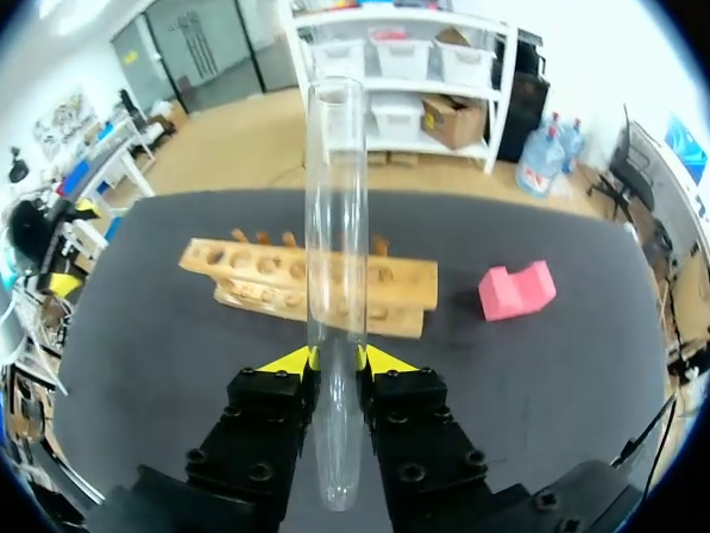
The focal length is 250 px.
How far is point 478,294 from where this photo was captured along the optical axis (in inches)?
10.18

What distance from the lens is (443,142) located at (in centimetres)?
135.7

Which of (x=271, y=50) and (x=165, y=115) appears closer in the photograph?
(x=271, y=50)

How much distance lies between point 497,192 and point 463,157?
0.38m

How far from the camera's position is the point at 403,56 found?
0.90 m

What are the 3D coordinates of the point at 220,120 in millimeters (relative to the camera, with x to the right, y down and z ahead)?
(-1666, -1809, 2420)

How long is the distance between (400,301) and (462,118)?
4.583 feet

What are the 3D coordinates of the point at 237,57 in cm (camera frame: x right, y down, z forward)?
(-153.2, -274.6, 217.2)

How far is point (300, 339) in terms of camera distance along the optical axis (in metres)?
0.25

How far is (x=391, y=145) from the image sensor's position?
141.4 cm

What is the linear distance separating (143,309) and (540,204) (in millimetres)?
1884

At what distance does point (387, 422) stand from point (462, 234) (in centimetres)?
28.3

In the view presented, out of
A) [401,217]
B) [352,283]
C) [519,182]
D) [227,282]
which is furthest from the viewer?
[519,182]

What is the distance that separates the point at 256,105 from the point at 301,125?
113.8 centimetres

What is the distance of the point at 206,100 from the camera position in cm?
269.8

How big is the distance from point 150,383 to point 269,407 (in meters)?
0.30

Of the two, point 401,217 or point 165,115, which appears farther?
point 165,115

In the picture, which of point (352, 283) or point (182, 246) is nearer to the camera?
point (352, 283)

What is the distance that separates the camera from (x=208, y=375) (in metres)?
0.23

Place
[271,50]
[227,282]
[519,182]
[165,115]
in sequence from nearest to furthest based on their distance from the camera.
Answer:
[227,282] < [519,182] < [271,50] < [165,115]

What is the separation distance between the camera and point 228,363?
24.0 cm

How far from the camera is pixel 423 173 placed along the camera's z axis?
1483mm

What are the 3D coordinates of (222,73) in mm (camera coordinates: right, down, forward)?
(-1816, -2677, 2350)
